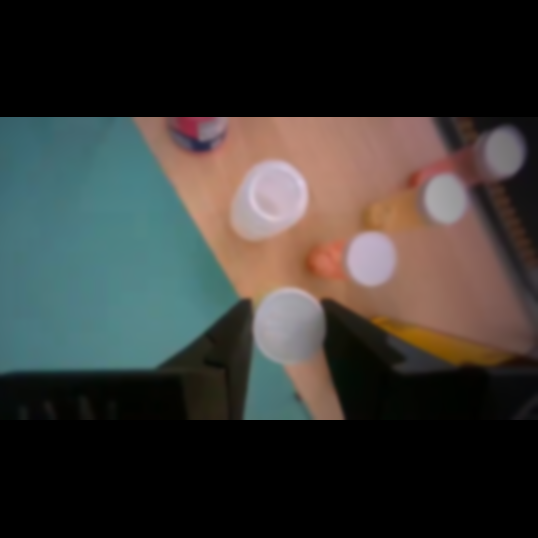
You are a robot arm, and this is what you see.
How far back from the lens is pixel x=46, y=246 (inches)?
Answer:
It's 6.6 inches away.
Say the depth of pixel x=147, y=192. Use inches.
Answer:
About 6.9 inches.
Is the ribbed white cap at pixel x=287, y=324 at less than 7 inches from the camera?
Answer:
Yes
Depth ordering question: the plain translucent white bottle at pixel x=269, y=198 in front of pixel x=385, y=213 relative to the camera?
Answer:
Yes
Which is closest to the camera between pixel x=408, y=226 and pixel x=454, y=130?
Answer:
Pixel x=408, y=226, I think.
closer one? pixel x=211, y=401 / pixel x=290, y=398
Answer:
The nearer one is pixel x=211, y=401.
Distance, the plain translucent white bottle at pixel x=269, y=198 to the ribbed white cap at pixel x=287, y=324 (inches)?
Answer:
That's roughly 2.3 inches.
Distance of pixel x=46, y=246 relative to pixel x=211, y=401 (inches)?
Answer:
~7.0 inches
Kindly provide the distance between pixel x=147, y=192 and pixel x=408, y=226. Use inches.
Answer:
approx 6.4 inches
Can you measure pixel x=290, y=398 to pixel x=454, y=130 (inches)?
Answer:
They're about 9.4 inches apart.
